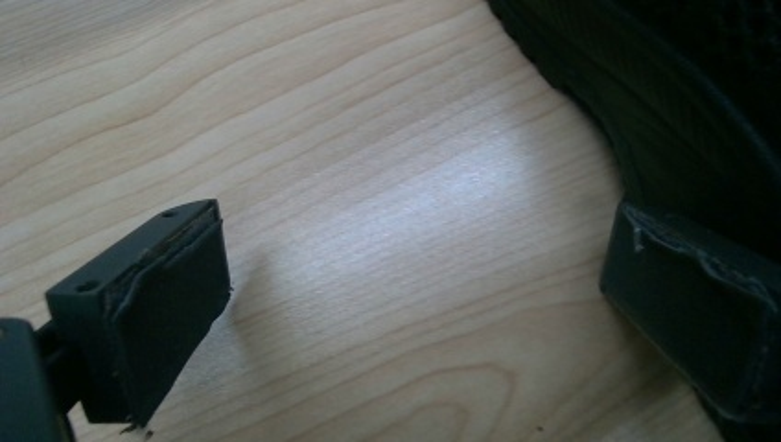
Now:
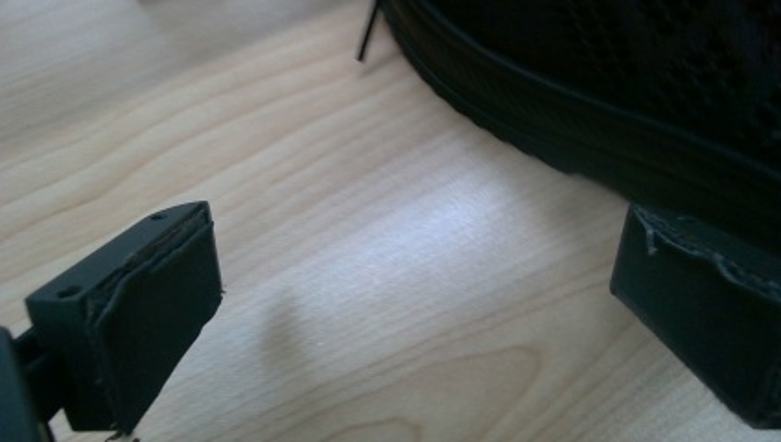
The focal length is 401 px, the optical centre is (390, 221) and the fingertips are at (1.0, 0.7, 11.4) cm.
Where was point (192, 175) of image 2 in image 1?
[254, 96]
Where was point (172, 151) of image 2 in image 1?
[229, 69]
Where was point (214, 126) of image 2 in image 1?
[275, 43]
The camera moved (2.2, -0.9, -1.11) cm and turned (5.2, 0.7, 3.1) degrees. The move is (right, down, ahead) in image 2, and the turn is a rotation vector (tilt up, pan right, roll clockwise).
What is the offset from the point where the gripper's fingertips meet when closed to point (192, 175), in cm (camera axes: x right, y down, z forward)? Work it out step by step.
Match in image 1: (254, 96)
Lens distortion: small
Without the rotation = (254, 96) rotated by (-5.2, -0.7, -3.1) degrees = (246, 142)
Parallax in x = 246 − 192 = 54 px
Pixels from centre = 246 − 390 = -144 px
Depth = (focal length × move right − pixels from centre × move ahead) ÷ parallax = (401 × 2.2 − (-144) × (-1.11)) ÷ 54 = (882.2 − 159.84) ÷ 54 = 722.36 ÷ 54 = 13.4 cm
Right of the camera = (x − centre x) × depth ÷ focal length = (192 − 390) × 13.4 ÷ 401 = -6.6 cm
Down from the camera = (y − centre y) × depth ÷ focal length = (175 − 221) × 13.4 ÷ 401 = -1.5 cm
From the fingertips = (right, down, depth) − fingertips = (-6.6, -1.5, 13.4) − (1.0, 0.7, 11.4) = (-7.6, -2.2, 2.0) cm
Would closing now pinch that exact spot? no
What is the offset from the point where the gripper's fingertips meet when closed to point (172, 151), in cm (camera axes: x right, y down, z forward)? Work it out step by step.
Match in image 1: (229, 69)
Lens distortion: small
Without the rotation = (229, 69) rotated by (-5.2, -0.7, -3.1) degrees = (221, 117)
Parallax in x = 221 − 172 = 49 px
Pixels from centre = 221 − 390 = -169 px
Depth = (focal length × move right − pixels from centre × move ahead) ÷ parallax = (401 × 2.2 − (-169) × (-1.11)) ÷ 49 = (882.2 − 187.59) ÷ 49 = 694.61 ÷ 49 = 14.2 cm
Right of the camera = (x − centre x) × depth ÷ focal length = (172 − 390) × 14.2 ÷ 401 = -7.7 cm
Down from the camera = (y − centre y) × depth ÷ focal length = (151 − 221) × 14.2 ÷ 401 = -2.5 cm
From the fingertips = (right, down, depth) − fingertips = (-7.7, -2.5, 14.2) − (1.0, 0.7, 11.4) = (-8.7, -3.2, 2.8) cm
Would closing now pinch that exact spot? no
